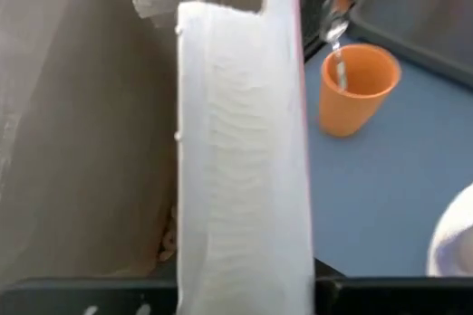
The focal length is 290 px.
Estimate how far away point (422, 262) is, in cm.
32.6
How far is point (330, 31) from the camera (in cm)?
33.0
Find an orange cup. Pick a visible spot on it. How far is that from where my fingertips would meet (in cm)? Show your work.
Where the fingertips would meet: at (232, 217), depth ≈ 11.0 cm
Orange cup: at (356, 87), depth ≈ 37.2 cm
Forward = object depth - fingertip depth = 37.2 - 11.0 = 26.2 cm
Right of the fingertips ≈ 18.3 cm
Down from the fingertips ≈ -11.9 cm
Distance = sqrt(forward^2 + right^2 + down^2) = sqrt(26.2^2 + 18.3^2 + (-11.9)^2) = 34.1 cm
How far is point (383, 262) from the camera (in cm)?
33.3
